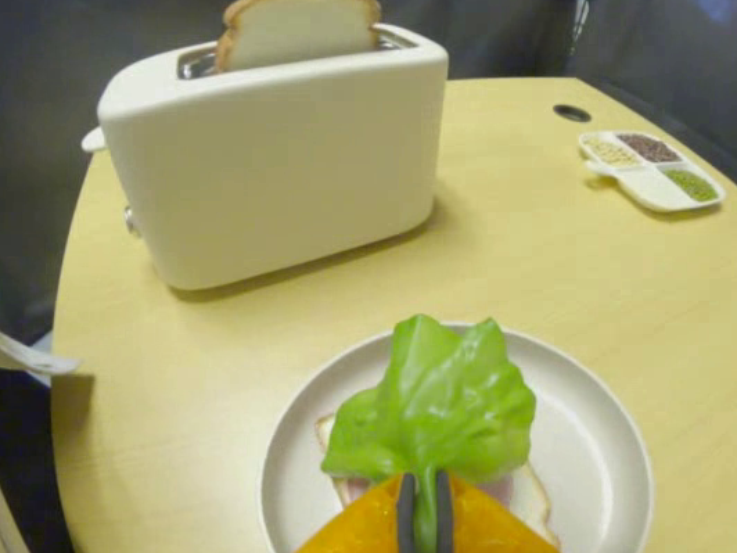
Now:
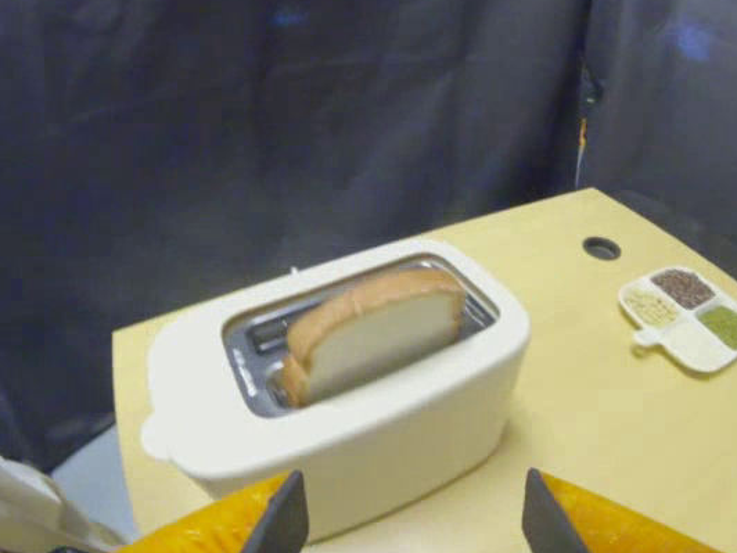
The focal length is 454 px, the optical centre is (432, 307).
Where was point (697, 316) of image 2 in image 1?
[660, 169]
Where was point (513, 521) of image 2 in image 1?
[431, 296]
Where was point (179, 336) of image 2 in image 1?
[147, 62]
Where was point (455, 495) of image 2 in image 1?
[374, 266]
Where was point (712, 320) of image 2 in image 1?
[676, 176]
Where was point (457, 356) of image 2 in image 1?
[367, 57]
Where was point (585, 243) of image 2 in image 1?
[555, 107]
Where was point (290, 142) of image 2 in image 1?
hidden
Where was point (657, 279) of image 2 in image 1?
[622, 136]
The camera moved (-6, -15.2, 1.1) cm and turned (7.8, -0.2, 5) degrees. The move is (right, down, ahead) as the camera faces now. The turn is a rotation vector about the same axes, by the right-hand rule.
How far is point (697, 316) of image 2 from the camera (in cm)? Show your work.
In image 1: (660, 169)
Lens distortion: too large to triangulate
Depth by eye ≈ 46.6 cm
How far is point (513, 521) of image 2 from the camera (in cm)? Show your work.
In image 1: (431, 296)
Lens distortion: too large to triangulate
Depth by eye ≈ 30.5 cm
